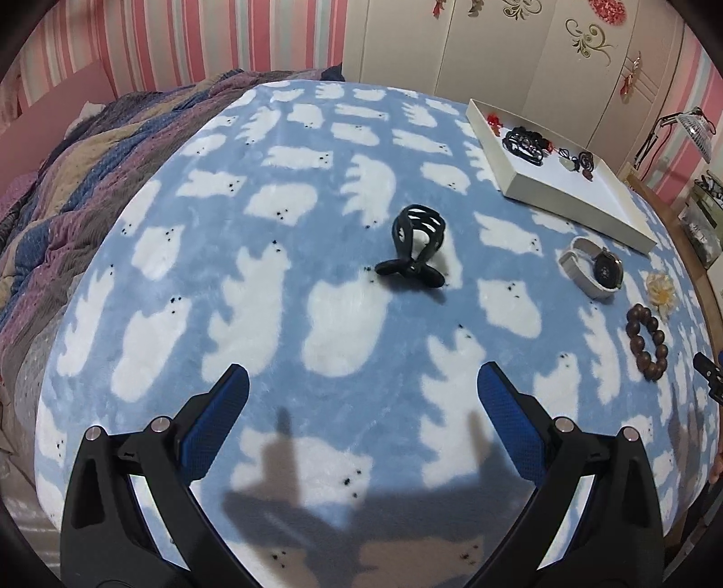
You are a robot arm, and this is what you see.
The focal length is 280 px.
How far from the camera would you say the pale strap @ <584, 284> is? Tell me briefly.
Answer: Approximately 8.1 inches.
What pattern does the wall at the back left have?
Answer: Pink, red and white vertical stripes
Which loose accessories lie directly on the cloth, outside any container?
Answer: A black hair claw clip, a watch, a brown beaded bracelet and a pale flower-shaped item
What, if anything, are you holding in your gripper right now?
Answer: Nothing
